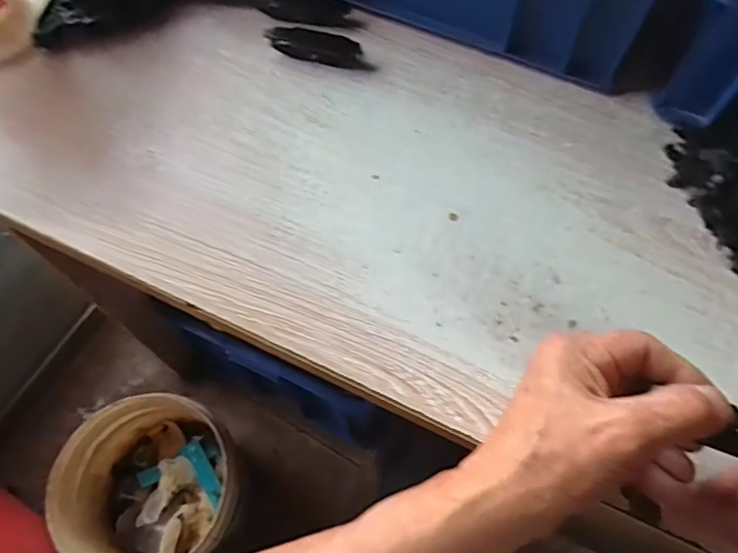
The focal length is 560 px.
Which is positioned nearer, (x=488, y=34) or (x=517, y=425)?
(x=517, y=425)

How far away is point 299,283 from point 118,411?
637 mm

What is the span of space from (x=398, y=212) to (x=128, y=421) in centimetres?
71.1

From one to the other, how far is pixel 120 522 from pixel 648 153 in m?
0.928

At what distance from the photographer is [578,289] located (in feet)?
1.223

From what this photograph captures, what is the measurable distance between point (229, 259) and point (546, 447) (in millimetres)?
241

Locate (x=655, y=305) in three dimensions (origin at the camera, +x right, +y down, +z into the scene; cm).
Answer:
(18.9, 1.9, 36.6)

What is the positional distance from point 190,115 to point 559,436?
0.361 m

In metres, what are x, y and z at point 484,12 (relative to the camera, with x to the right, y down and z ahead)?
(0.090, -0.207, 0.435)

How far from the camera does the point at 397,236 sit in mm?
390

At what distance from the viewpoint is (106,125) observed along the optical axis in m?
0.441

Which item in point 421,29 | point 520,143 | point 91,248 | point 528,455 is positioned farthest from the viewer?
point 421,29

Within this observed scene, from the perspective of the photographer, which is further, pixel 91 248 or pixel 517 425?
pixel 91 248

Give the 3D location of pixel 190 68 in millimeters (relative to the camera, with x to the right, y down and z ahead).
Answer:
(-149, -174, 465)

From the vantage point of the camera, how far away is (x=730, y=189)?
383 millimetres

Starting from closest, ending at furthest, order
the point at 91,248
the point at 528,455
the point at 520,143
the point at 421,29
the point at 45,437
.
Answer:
1. the point at 528,455
2. the point at 91,248
3. the point at 520,143
4. the point at 421,29
5. the point at 45,437

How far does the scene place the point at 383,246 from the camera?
38.7 cm

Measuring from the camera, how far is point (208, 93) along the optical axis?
0.452m

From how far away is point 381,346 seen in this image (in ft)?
1.174

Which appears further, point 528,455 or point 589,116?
point 589,116

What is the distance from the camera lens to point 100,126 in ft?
1.449

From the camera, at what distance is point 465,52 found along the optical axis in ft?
1.514

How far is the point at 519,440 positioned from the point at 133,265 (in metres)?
0.275
